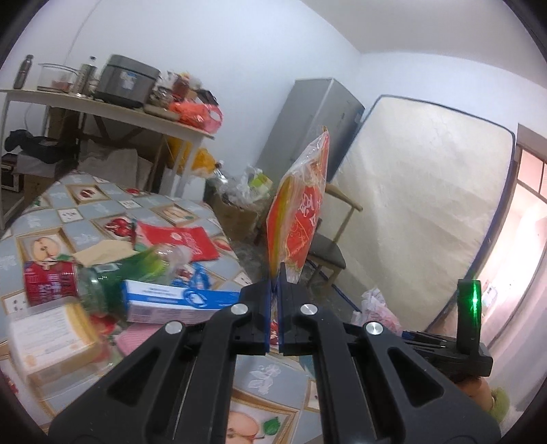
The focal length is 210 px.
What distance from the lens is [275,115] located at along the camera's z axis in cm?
212.6

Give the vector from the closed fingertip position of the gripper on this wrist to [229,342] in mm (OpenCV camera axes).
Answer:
(-15, 8, -69)

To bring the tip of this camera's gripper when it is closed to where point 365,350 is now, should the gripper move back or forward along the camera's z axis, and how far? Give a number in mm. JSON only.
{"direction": "back", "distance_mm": 71}

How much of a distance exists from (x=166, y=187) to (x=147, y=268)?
1.39 meters

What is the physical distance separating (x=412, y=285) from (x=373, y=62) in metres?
2.64

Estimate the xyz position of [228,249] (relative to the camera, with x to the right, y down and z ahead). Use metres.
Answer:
(-0.120, 0.085, 0.540)

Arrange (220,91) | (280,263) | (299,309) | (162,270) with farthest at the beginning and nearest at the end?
(220,91), (162,270), (280,263), (299,309)

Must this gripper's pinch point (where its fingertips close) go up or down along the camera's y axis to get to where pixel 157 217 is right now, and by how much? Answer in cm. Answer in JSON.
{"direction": "up", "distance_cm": 3.5}

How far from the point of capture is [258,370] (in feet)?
0.80

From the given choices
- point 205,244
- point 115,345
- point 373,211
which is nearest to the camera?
point 115,345

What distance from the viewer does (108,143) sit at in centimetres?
111.1

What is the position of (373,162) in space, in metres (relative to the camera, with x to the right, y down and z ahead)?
(0.846, -0.469, 1.615)

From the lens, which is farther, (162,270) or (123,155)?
(123,155)

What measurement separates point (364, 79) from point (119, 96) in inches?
103.32

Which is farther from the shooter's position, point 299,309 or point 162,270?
point 162,270

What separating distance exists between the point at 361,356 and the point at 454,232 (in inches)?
58.83

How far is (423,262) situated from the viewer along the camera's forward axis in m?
1.13

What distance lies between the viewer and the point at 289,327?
0.241ft

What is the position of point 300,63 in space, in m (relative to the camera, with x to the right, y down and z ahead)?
(0.297, -1.770, 1.924)

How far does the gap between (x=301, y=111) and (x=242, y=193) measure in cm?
99.8

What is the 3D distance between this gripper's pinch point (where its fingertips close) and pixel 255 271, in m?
1.29

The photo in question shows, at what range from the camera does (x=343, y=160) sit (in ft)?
6.12

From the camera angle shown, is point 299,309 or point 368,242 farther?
point 368,242

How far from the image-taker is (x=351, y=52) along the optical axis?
2069 millimetres

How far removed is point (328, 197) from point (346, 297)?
0.91 metres

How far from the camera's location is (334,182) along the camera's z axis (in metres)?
1.88

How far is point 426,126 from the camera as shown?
128.1 centimetres
